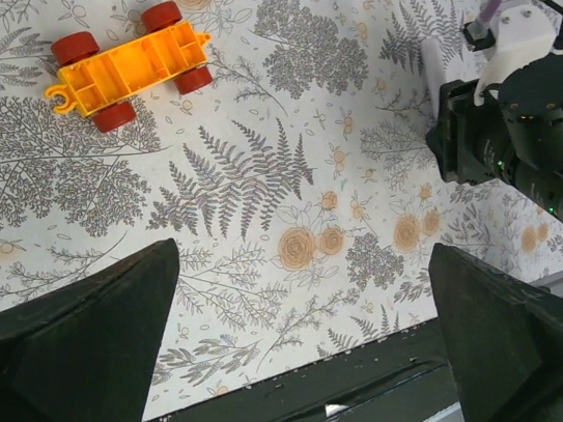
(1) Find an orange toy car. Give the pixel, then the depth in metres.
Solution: (129, 64), 0.30 meters
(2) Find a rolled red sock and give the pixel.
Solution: I can't spot any rolled red sock.
